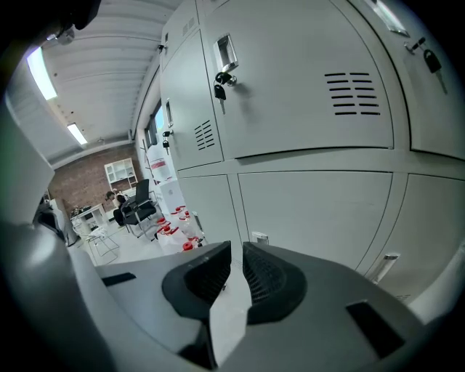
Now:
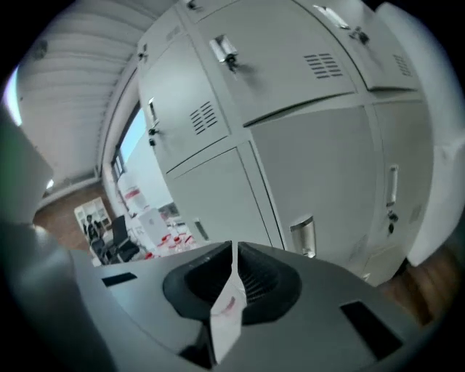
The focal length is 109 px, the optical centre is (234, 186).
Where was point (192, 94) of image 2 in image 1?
[197, 107]
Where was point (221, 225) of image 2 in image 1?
[211, 226]
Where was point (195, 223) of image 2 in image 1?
[194, 216]
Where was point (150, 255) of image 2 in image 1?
[163, 220]
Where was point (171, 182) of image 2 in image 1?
[181, 179]
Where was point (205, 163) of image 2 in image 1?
[203, 177]
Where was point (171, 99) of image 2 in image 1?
[182, 105]
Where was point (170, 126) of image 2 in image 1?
[180, 132]
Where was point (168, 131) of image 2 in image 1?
[179, 136]
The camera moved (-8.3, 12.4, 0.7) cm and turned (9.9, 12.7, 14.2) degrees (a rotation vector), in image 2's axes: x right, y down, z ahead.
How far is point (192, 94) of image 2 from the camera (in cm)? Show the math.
In image 1: (197, 107)
Lens distortion: too large to triangulate
Depth by eye ~ 24.2 cm
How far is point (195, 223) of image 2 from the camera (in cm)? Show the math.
In image 1: (194, 216)
Lens distortion: small
Corrected for the turn = (194, 216) rotated by (-9.9, -12.7, -14.2) degrees = (173, 257)
Disparity in y = 257 - 223 = 34 px
Pixels from centre = 257 - 186 = 71 px
Depth = (focal length * move down - pixels from centre * move ahead) / disparity = (109 * 12.4 - 71 * 0.7) / 34 = (1351.6 - 49.7) / 34 = 1301.9 / 34 = 38.3 cm
